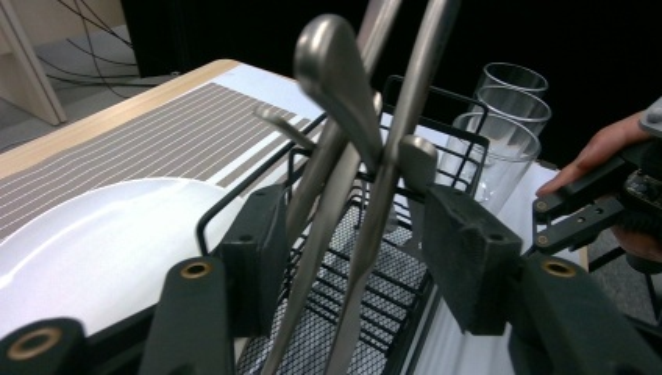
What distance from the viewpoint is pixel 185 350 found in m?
0.049

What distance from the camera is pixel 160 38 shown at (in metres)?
1.424

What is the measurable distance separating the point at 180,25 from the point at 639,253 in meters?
1.563

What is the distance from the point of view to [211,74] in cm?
56.1

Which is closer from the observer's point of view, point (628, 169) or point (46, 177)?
point (628, 169)

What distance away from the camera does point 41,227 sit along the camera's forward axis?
260mm

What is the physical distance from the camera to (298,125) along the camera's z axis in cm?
43.1

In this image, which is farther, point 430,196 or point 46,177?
point 46,177

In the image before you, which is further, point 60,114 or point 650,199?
point 60,114

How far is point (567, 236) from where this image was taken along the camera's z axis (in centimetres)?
19.0

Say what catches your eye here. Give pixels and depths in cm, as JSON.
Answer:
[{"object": "metal handles", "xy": [344, 100], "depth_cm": 7.6}]

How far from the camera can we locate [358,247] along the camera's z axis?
129 mm

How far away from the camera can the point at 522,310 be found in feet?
0.214

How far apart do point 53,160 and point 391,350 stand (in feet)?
1.217

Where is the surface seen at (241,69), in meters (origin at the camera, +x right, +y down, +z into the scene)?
(-0.143, -0.191, 0.542)

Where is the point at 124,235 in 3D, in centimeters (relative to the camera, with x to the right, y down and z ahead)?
(-16.8, 3.8, 27.4)

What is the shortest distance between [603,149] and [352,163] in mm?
162

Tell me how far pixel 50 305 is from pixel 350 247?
0.219 meters
